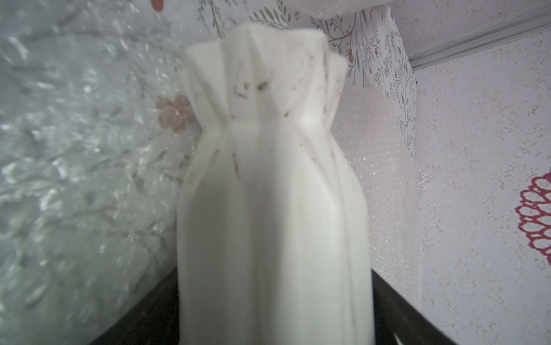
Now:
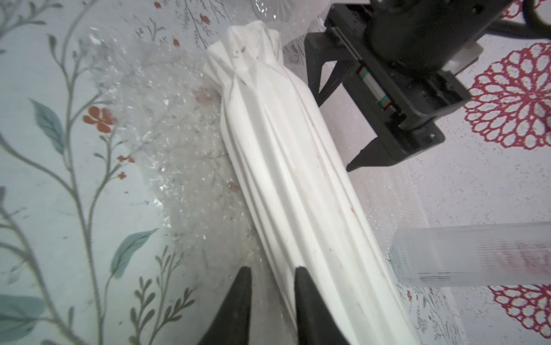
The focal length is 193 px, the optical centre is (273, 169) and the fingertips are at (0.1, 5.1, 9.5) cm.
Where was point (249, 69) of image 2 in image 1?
[261, 134]
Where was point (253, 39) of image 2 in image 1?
[292, 73]
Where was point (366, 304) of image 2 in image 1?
out of view
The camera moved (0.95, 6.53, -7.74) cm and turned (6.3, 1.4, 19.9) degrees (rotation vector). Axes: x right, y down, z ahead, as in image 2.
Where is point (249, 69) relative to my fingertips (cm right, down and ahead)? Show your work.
Same point in image 1: (261, 134)
Lens distortion: small
With the camera's turn undone = (261, 134) rotated by (-6.3, -1.4, -19.9) degrees = (249, 162)
Disparity in y = 162 - 69 = 93 px
Pixels from centre = 162 - 169 = -7 px
Depth = (focal length * move down - pixels from centre * move ahead) / disparity = (193 * 6.53 - (-7) * (-7.74)) / 93 = (1260.29 - 54.18) / 93 = 1206.11 / 93 = 13.0 cm
Right of the camera ~ -1.6 cm
Down from the camera ~ -6.3 cm
From the fingertips = (right, down, depth) - fingertips = (-1.6, -6.3, 13.0) - (0.1, 5.1, 9.5) = (-1.7, -11.4, 3.5) cm
Between the fingers? no
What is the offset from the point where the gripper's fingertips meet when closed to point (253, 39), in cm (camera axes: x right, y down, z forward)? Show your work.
Same point in image 1: (292, 73)
Lens distortion: small, but non-square pixels can throw off triangulation
Depth ~ 14.0 cm
Right of the camera ~ -1.4 cm
Down from the camera ~ -8.8 cm
From the fingertips = (right, down, depth) - fingertips = (-1.4, -8.8, 14.0) - (0.1, 5.1, 9.5) = (-1.5, -13.9, 4.5) cm
Between the fingers? no
